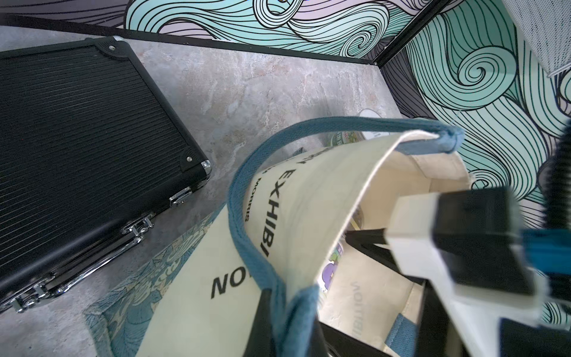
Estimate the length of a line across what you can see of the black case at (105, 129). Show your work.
Real size ≈ 25.3 cm
Edges: (105, 37), (105, 263)
Size in the image = 263 − 37 = 226 px
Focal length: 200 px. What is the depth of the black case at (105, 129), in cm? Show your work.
Depth = focal length × real size / size in the image = 200 × 25.3 / 226 = 22.4 cm
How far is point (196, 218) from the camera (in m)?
0.290
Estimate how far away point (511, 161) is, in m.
0.536
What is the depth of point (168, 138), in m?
0.248
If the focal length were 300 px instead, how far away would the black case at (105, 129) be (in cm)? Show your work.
Depth = focal length × real size / size in the image = 300 × 25.3 / 226 = 33.6 cm
